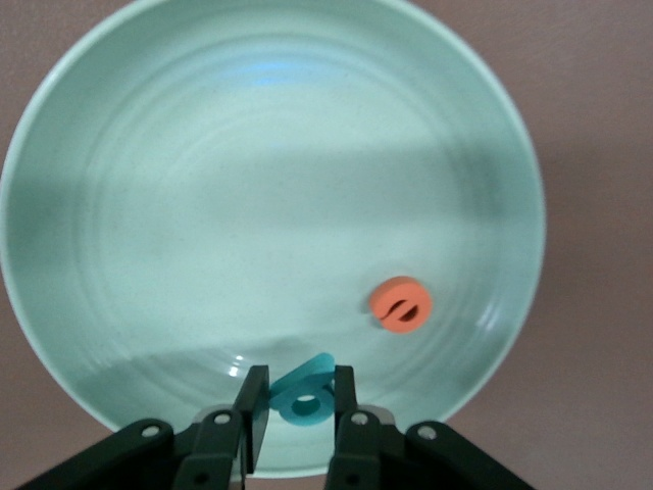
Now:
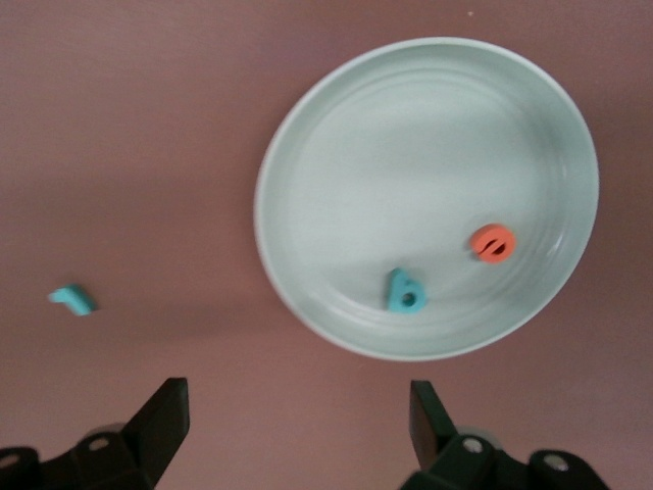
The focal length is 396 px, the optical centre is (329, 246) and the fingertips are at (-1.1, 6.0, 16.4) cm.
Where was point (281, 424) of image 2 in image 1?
out of view
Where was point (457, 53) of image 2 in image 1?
[345, 8]
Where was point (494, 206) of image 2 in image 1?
[402, 252]
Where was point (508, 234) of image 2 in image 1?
[422, 292]
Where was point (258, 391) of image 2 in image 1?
out of view
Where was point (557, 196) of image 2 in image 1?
[488, 241]
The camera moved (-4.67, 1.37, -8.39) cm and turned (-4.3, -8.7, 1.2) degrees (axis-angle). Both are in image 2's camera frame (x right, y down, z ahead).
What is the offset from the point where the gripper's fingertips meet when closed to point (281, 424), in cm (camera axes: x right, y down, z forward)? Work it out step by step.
Match in image 1: out of view, so can't triangulate
Depth by eye ≈ 33.9 cm
Right of the camera = (x − centre x) × depth ÷ focal length = (281 − 329) × 33.9 ÷ 396 = -4.1 cm
Down from the camera = (y − centre y) × depth ÷ focal length = (424 − 246) × 33.9 ÷ 396 = 15.2 cm
Offset = (right, down, depth) − fingertips = (-4.1, 15.2, 33.9) − (-1.1, 6.0, 16.4) = (-3.0, 9.2, 17.5) cm
Between the fingers? no
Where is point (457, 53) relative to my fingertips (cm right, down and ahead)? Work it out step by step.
Match in image 1: (345, 8)
Lens distortion: small
With the camera's turn undone = (345, 8) rotated by (4.3, 8.7, -1.2) degrees = (403, -40)
Shift in y = -40 − 53 = -93 px
Pixels from centre = -40 − 246 = -286 px
Depth = (focal length × move down − pixels from centre × move ahead) ÷ shift = (396 × 1.37 − (-286) × (-8.39)) ÷ (-93) = (542.52 − 2399.54) ÷ (-93) = -1857.02 ÷ (-93) = 20.0 cm
Right of the camera = (x − centre x) × depth ÷ focal length = (457 − 329) × 20.0 ÷ 396 = 6.5 cm
Down from the camera = (y − centre y) × depth ÷ focal length = (53 − 246) × 20.0 ÷ 396 = -9.7 cm
Offset = (right, down, depth) − fingertips = (6.5, -9.7, 20.0) − (-1.1, 6.0, 16.4) = (7.6, -15.7, 3.6) cm
Between the fingers? no
